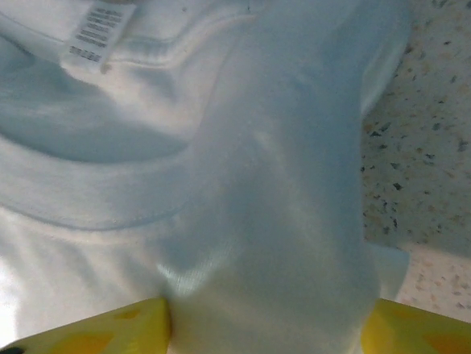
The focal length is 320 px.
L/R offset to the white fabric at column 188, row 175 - Left 23 millimeters.
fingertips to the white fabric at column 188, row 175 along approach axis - 23 millimeters.
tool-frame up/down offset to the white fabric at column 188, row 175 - Up 35 millimeters.
